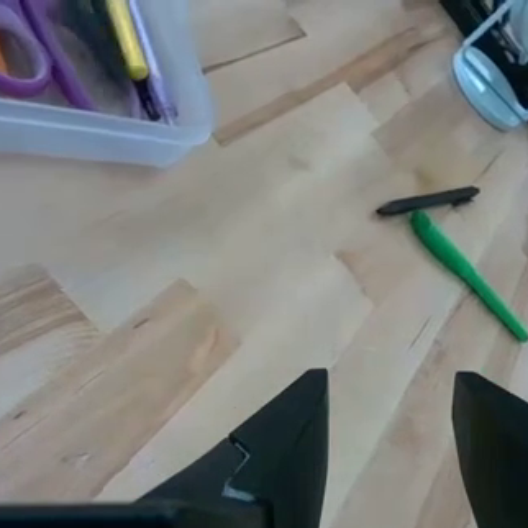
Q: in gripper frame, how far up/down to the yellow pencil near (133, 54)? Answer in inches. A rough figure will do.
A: up: 3 in
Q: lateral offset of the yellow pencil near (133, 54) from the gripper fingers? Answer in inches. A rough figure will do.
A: left: 5 in
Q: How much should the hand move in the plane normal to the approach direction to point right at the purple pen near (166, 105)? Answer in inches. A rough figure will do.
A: left: 4 in, then up: 2 in
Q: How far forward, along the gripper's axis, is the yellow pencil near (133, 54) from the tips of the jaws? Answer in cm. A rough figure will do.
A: 19 cm
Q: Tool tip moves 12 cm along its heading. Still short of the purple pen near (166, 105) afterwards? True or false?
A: true
